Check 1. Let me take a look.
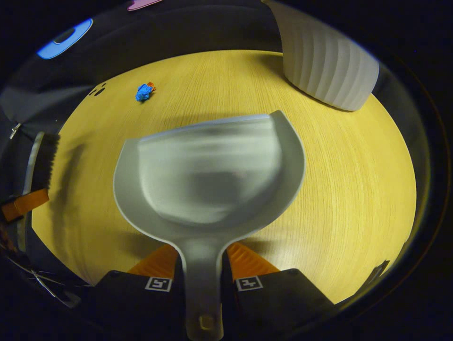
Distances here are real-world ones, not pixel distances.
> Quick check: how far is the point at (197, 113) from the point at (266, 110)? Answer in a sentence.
The real-world distance between the point at (197, 113) and the point at (266, 110) is approximately 9.8cm.
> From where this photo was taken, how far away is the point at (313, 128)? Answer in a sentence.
The camera is separated from the point at (313, 128) by 17.8cm.
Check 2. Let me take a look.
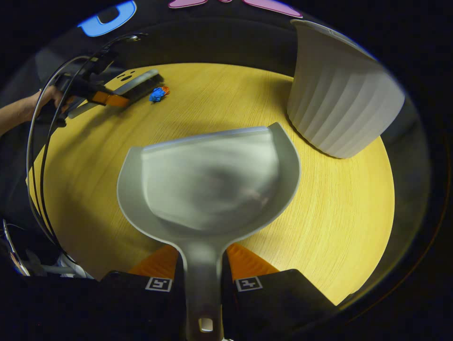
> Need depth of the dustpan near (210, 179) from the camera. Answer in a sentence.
The range from the camera to the dustpan near (210, 179) is 16.7cm.
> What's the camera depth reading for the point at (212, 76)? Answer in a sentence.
In camera coordinates, the point at (212, 76) has a depth of 34.2cm.
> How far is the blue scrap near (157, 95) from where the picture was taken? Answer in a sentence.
The depth of the blue scrap near (157, 95) is 26.0cm.
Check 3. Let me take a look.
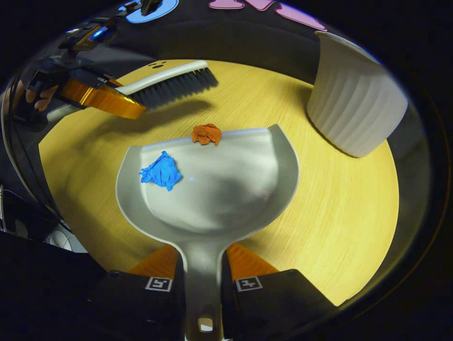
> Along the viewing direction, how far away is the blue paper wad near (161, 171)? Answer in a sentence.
The range from the camera to the blue paper wad near (161, 171) is 16.3cm.
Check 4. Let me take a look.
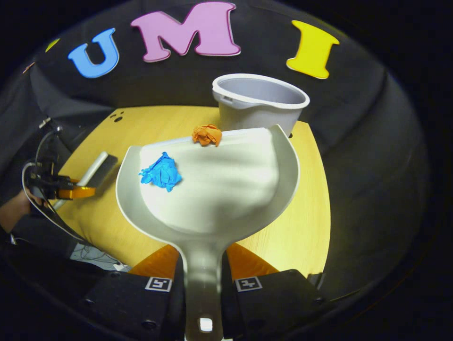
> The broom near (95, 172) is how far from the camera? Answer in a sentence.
The broom near (95, 172) sits 21.7cm from the camera.
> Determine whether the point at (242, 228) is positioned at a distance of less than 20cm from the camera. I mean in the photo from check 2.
Yes.
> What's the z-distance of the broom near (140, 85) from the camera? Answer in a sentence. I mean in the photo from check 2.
From the lens, the broom near (140, 85) is about 26.2cm away.
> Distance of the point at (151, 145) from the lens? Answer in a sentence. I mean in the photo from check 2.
The point at (151, 145) has a depth from the camera of 18.1cm.
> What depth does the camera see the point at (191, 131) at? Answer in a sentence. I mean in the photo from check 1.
The range from the camera to the point at (191, 131) is 17.2cm.
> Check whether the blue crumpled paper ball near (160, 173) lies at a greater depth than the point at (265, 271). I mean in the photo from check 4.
Yes.
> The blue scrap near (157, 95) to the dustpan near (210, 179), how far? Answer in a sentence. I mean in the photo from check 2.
The actual distance between the blue scrap near (157, 95) and the dustpan near (210, 179) is close to 24.9cm.
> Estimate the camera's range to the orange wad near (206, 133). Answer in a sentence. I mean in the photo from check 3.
The z-distance from the camera to the orange wad near (206, 133) is 17.6cm.
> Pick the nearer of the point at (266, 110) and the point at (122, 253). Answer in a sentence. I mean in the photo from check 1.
In the comparison between the point at (266, 110) and the point at (122, 253), the closer to the camera is the point at (122, 253).
